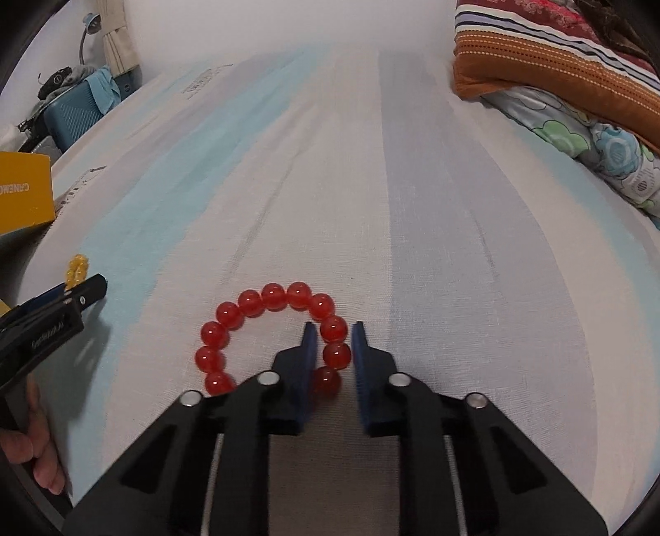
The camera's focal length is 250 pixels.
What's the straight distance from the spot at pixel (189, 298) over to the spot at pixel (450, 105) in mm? roughly 518 mm
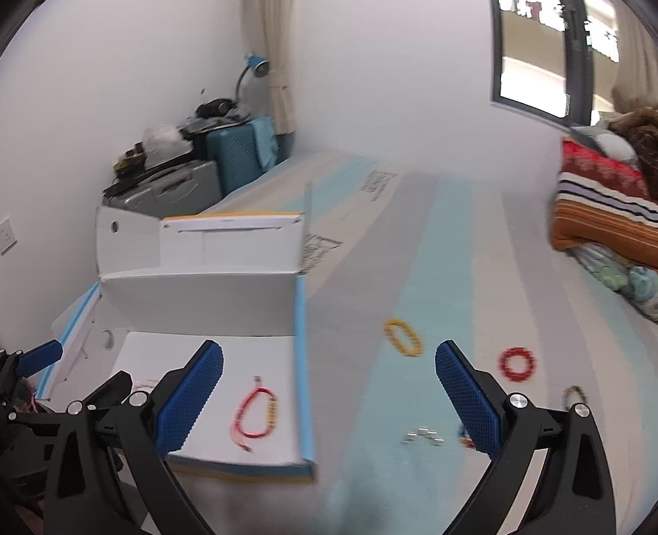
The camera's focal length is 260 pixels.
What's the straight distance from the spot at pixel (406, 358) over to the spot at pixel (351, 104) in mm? roughly 1165 mm
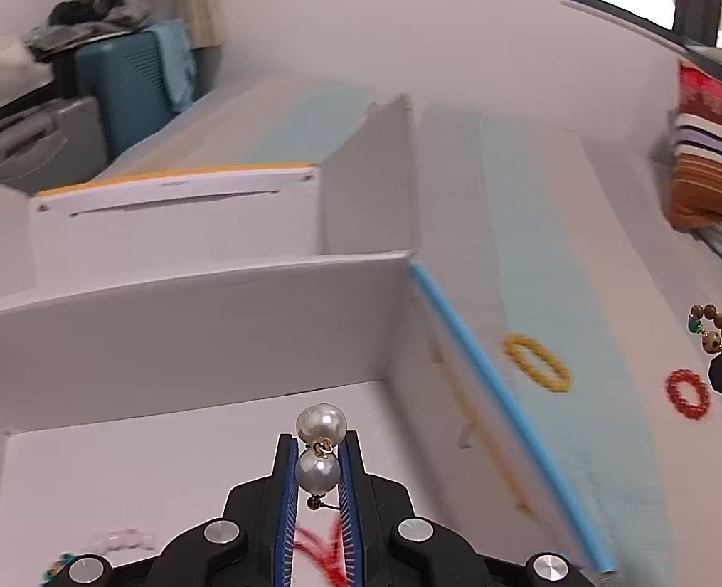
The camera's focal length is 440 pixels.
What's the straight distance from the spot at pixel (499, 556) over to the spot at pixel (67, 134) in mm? roughly 929 mm
